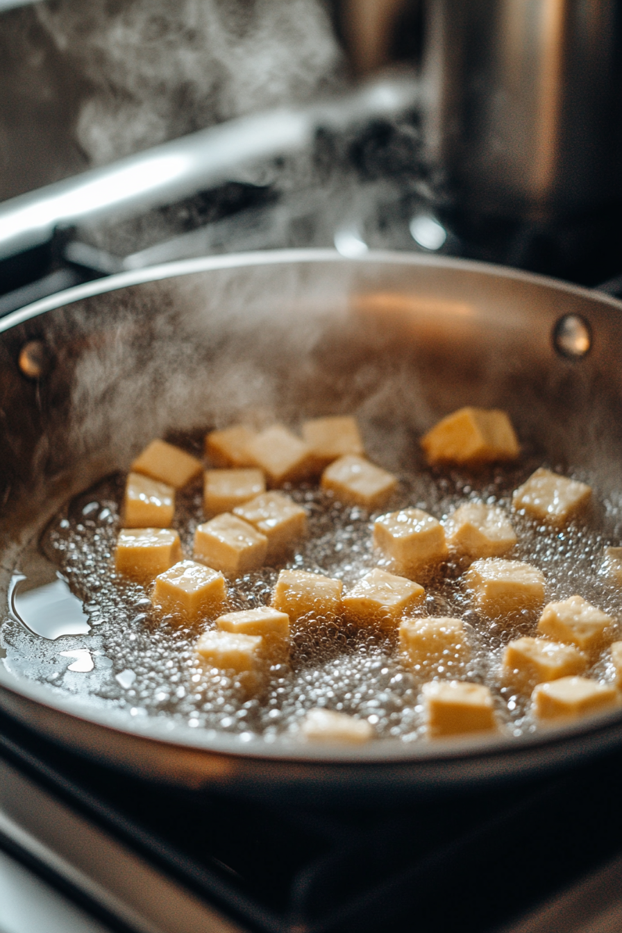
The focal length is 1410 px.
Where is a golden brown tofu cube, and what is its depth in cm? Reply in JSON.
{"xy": [471, 439], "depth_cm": 43.1}
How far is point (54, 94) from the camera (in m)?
0.499
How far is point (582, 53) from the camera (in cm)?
44.5
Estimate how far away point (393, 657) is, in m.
0.361
